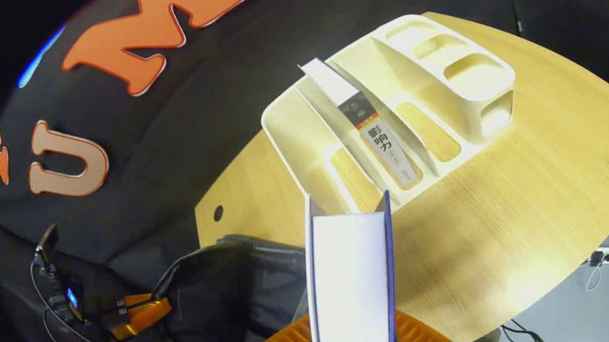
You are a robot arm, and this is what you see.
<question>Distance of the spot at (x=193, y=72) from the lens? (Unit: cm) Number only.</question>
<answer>49.5</answer>
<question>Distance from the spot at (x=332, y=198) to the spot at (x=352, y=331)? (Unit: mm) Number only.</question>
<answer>363</answer>
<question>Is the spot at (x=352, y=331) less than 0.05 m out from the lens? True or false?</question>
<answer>False.</answer>
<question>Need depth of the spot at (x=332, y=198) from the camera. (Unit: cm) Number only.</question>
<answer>44.3</answer>
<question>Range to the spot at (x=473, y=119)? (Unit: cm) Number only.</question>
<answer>26.7</answer>
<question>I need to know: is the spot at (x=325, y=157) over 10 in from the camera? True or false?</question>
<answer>True.</answer>
